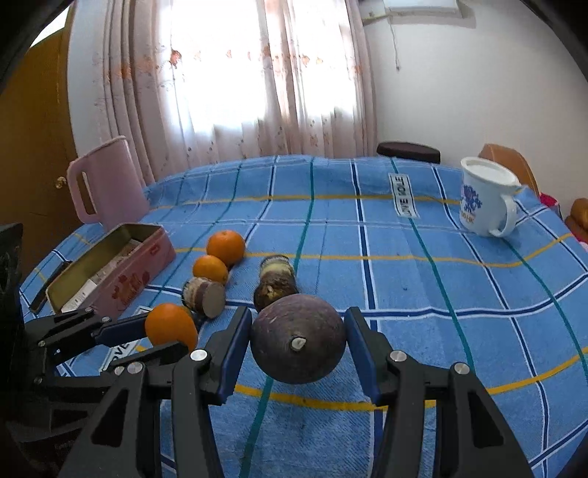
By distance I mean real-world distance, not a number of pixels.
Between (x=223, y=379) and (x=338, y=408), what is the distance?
0.09 metres

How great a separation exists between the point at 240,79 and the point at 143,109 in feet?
1.95

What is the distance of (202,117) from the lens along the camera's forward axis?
0.98m

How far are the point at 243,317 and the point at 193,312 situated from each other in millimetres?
104

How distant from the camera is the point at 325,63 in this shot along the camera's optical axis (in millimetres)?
1363

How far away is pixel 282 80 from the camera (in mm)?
1159

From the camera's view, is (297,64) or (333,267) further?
(297,64)

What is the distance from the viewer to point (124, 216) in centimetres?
41.3

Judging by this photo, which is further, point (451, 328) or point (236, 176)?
point (236, 176)

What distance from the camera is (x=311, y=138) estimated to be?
5.176 ft

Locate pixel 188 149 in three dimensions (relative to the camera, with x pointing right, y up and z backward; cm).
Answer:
(-56.0, 53.8, -98.3)

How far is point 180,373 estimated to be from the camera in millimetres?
64

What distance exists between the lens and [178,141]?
0.94m

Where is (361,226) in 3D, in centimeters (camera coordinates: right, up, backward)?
(8.8, 3.6, -29.5)

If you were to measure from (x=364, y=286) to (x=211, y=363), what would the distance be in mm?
163

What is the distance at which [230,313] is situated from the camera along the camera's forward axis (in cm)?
19.7

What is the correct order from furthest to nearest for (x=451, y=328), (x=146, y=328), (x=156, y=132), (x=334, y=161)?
(x=156, y=132) → (x=334, y=161) → (x=451, y=328) → (x=146, y=328)

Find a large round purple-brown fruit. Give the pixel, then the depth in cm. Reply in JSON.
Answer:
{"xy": [298, 338], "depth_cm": 9.2}

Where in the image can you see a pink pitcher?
[105, 180]
